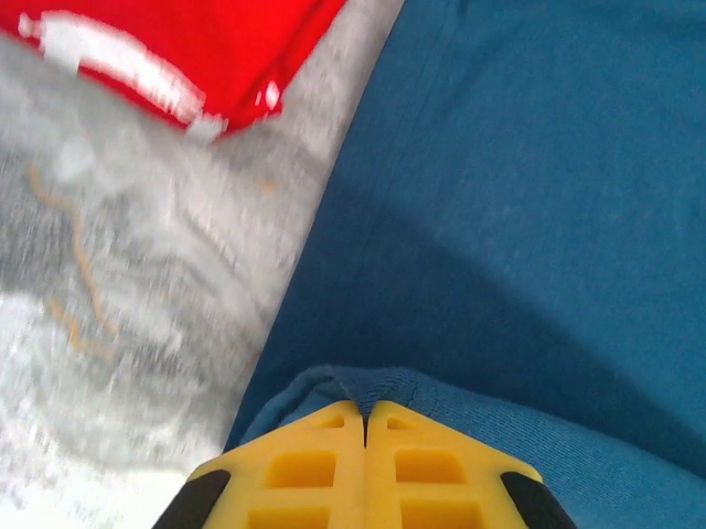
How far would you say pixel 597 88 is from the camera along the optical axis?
22.5 centimetres

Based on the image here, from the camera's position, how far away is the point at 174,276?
0.158 meters

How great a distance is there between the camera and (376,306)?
182 mm

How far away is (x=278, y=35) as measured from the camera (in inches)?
5.80

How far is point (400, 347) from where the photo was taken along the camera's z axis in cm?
18.6

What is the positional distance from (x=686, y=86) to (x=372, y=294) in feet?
0.741

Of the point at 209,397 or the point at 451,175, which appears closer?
the point at 209,397

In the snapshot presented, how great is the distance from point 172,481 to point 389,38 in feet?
0.644

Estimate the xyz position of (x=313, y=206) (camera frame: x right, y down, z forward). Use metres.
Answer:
(-0.018, -0.024, 0.175)

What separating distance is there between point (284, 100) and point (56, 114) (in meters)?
0.079

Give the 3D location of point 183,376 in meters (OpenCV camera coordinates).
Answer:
(-0.064, 0.041, 0.159)

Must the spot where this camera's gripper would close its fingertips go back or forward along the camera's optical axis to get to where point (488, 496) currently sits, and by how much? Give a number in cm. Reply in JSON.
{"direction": "back", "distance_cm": 3.5}

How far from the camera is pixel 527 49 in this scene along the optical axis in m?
0.211

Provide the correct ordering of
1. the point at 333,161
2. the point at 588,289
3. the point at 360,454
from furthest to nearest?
the point at 588,289 > the point at 333,161 > the point at 360,454

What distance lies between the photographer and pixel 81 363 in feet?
0.486

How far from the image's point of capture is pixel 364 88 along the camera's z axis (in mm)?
183

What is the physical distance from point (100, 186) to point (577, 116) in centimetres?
22.0

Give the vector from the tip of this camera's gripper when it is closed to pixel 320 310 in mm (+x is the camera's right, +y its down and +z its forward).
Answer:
(-17, -17, 81)

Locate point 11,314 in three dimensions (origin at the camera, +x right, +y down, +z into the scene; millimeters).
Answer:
(-115, 16, 142)

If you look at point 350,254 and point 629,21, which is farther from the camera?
point 629,21

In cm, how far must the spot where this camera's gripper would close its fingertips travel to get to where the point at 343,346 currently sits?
8.4

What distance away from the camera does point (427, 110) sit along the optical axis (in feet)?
0.624

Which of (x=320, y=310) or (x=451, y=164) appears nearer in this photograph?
(x=320, y=310)

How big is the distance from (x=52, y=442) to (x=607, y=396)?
0.801 feet

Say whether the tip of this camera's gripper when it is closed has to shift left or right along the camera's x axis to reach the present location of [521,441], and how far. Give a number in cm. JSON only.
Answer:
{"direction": "right", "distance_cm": 4.5}

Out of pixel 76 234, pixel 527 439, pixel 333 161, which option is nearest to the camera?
pixel 527 439

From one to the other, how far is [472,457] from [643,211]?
0.224 metres
